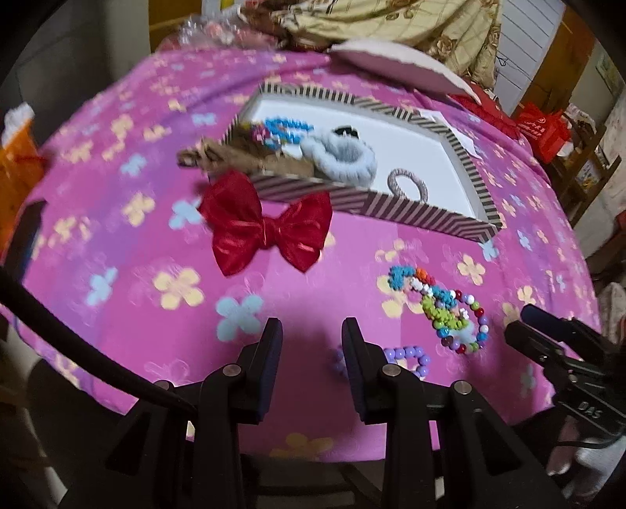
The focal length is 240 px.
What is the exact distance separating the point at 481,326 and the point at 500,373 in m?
0.062

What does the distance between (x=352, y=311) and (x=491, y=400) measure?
18.0 cm

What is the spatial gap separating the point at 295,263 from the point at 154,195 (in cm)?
17.2

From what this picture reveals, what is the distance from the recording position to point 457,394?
0.061 m

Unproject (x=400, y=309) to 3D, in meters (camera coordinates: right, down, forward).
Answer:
(0.075, 0.040, 0.196)

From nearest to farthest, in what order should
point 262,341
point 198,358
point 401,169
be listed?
point 262,341 → point 198,358 → point 401,169

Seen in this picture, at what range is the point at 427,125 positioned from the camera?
0.334 m

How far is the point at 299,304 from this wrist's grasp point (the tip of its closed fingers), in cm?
5.4

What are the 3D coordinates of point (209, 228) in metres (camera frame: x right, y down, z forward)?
(-0.094, -0.031, 0.201)

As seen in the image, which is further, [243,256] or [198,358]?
[243,256]

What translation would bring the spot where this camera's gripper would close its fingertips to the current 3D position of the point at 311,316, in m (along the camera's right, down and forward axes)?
(-0.001, 0.006, 0.050)

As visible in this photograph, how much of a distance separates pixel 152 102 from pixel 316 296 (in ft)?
1.567

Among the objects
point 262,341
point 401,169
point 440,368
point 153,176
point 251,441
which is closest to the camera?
point 262,341

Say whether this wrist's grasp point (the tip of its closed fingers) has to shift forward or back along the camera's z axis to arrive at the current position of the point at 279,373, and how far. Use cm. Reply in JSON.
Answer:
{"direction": "forward", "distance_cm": 2.6}

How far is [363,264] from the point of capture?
0.210 metres

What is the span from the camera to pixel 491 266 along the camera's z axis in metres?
0.241

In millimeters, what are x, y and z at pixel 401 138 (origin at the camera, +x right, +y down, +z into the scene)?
(141, -200, 331)

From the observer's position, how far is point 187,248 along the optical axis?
18.8 centimetres

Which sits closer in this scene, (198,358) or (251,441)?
(251,441)

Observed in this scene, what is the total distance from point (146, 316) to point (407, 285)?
0.738ft

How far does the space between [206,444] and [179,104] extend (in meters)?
0.430

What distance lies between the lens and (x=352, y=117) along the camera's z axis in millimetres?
336

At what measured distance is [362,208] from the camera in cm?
22.5

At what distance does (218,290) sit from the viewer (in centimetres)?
17.7

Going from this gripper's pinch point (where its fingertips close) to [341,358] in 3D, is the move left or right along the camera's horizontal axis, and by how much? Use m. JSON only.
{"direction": "right", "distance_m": 0.021}

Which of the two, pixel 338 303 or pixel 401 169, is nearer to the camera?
pixel 338 303

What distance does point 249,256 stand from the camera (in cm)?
18.9
